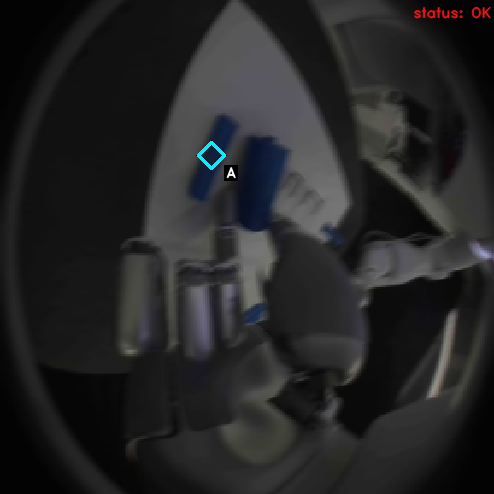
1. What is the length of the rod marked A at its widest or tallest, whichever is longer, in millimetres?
50
